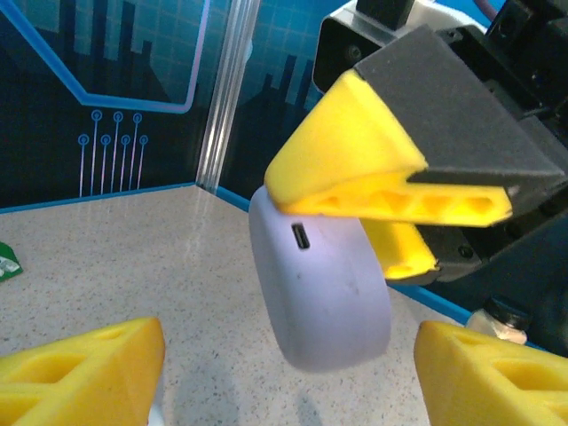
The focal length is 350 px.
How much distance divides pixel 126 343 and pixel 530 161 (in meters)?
0.098

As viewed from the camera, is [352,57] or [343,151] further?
[352,57]

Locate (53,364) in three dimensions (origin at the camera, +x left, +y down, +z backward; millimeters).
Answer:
(46, 30, -68)

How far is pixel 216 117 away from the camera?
72.9cm

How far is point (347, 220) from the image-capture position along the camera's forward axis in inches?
3.60

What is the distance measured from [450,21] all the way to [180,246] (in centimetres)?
42.9

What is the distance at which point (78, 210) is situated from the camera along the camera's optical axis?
501mm

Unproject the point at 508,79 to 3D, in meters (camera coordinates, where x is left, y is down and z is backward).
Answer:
(-0.065, -0.039, -0.099)

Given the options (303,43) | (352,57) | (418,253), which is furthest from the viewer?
(303,43)

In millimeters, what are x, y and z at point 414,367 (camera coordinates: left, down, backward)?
(-147, 176, -387)

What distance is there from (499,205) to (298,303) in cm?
5.7

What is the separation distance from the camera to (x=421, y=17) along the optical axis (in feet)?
0.474

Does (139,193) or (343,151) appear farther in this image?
(139,193)

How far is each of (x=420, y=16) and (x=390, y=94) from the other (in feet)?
0.286

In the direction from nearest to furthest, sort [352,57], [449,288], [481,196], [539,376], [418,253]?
[539,376], [481,196], [418,253], [352,57], [449,288]

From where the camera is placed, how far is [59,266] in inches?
14.90

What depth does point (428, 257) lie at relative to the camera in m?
0.131

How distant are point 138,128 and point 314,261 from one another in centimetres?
60.7

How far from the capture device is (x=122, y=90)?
1.820ft

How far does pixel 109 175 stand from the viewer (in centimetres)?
59.5

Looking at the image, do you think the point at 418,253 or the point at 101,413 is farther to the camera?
the point at 418,253

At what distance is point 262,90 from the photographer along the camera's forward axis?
2.291 ft

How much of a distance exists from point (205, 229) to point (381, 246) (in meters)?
0.458
